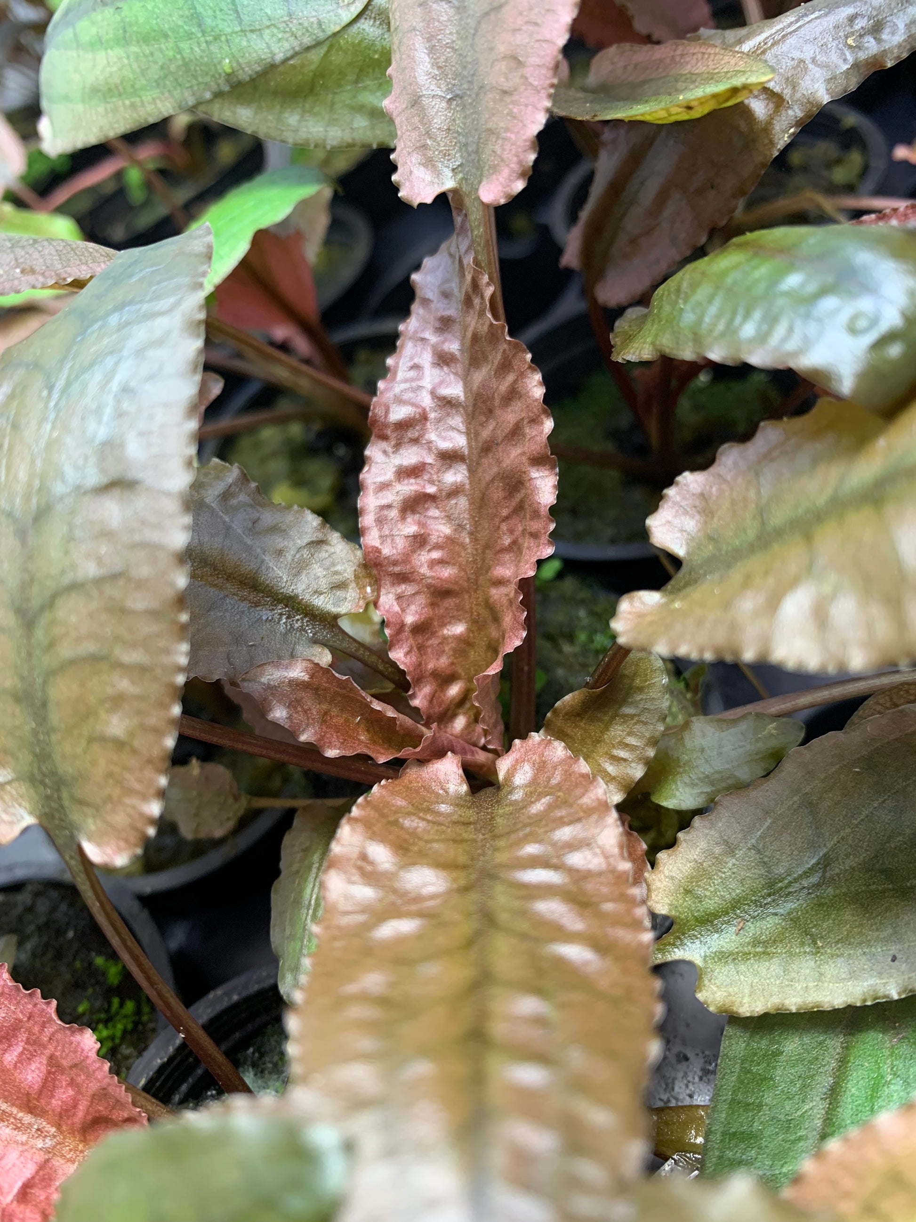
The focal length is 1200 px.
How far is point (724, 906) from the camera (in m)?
0.163
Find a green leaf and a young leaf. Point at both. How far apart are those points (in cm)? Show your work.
Green leaf: at (662, 83), depth ≈ 18.6 cm
Young leaf: at (454, 495), depth ≈ 18.4 cm
Gap in the image plane ≈ 7.1 cm
Depth gap = 18.6 - 18.4 = 0.2 cm
Distance = √(gap in the image plane² + depth gap²) = √(7.1² + 0.2²) = 7.1 cm
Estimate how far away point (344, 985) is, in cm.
12.8
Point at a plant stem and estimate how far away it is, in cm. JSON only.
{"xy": [146, 966], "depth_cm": 17.4}
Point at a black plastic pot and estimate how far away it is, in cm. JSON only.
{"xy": [219, 1023], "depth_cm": 19.6}
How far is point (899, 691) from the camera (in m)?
0.178
